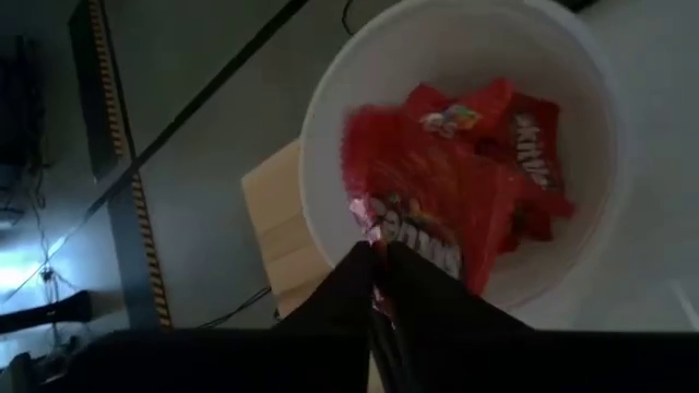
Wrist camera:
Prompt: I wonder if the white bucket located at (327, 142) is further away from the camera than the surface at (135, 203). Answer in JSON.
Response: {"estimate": false}

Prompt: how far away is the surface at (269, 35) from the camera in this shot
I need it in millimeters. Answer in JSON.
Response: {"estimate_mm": 1534}

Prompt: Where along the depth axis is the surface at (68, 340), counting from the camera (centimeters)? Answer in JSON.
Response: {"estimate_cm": 272.8}

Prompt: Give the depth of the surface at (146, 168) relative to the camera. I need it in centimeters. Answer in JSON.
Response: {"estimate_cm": 210.5}

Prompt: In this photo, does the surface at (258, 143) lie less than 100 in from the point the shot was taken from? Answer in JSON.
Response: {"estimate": true}

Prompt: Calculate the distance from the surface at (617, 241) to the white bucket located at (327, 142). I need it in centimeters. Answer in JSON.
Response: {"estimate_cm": 18.3}

